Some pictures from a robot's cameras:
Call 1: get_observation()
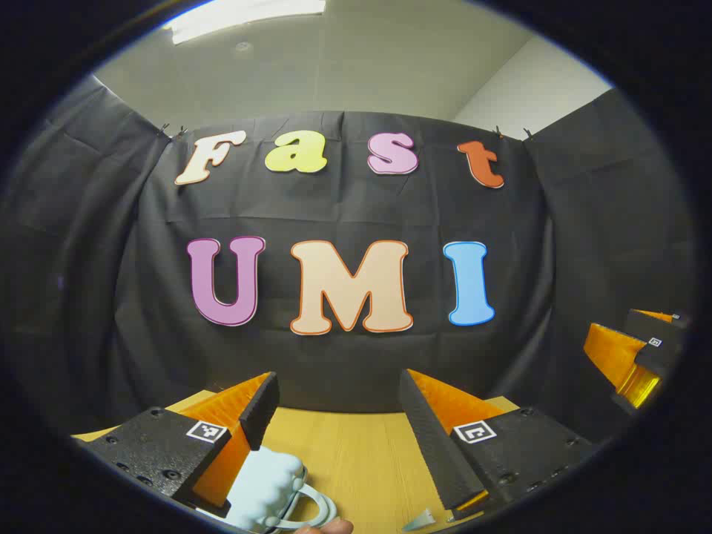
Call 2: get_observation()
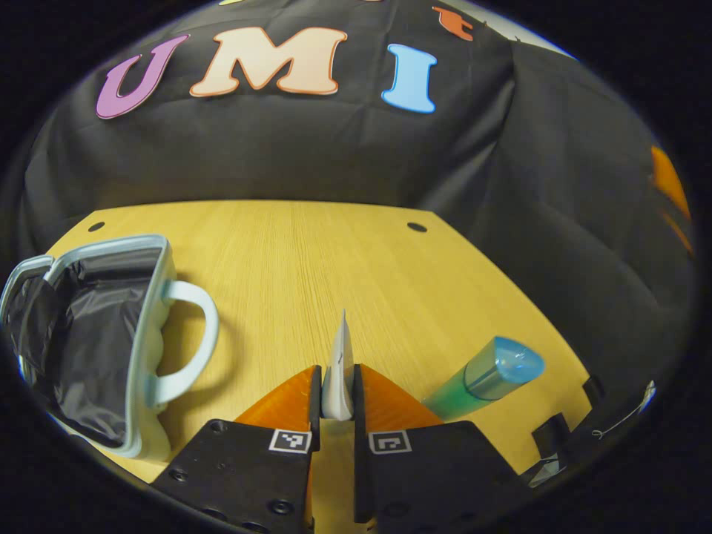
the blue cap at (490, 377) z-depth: 10.8 cm.
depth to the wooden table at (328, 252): 40.9 cm.
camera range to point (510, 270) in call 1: 68.1 cm.
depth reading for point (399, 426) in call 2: 7.3 cm.
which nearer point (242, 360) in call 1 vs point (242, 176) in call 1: Point (242, 360) in call 1.
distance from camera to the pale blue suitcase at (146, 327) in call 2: 13.0 cm.
